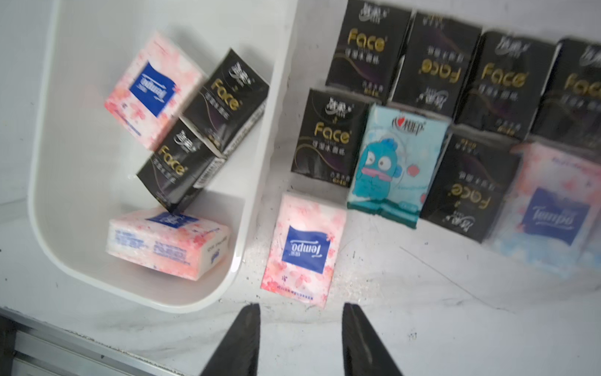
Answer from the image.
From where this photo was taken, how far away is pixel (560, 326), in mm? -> 133mm
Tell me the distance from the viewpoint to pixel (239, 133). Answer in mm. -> 158mm
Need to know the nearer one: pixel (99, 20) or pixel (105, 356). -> Pixel (99, 20)
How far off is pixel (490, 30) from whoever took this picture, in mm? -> 133mm
